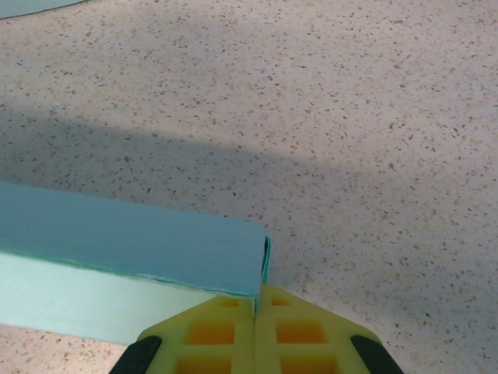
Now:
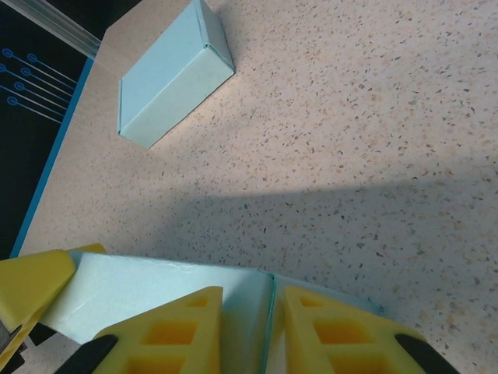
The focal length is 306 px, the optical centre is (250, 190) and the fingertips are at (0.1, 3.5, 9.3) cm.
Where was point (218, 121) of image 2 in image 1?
[96, 42]
